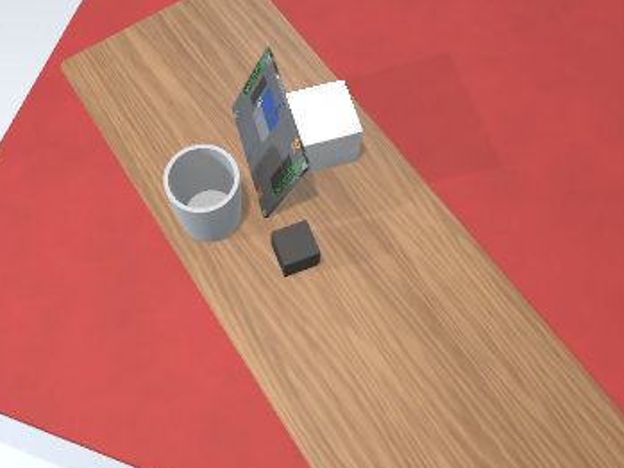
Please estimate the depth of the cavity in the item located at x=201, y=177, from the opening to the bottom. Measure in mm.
76
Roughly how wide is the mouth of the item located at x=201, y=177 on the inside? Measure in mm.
55
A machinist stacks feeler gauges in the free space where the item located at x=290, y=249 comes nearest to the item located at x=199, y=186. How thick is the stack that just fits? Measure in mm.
34
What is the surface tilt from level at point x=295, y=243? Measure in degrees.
0
